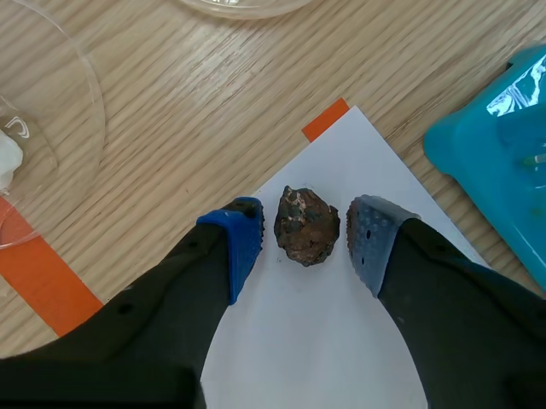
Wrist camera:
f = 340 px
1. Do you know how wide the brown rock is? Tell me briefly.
2.0 centimeters, roughly.
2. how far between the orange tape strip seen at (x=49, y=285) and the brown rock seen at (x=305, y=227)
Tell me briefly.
It comes to 9.6 centimeters.
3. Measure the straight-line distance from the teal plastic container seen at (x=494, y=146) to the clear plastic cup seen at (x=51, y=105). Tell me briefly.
My estimate is 15.4 centimeters.
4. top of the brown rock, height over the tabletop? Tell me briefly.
Its top is 2.1 centimeters up.
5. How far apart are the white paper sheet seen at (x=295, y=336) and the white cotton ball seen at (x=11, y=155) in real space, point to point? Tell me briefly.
11.7 centimeters or so.
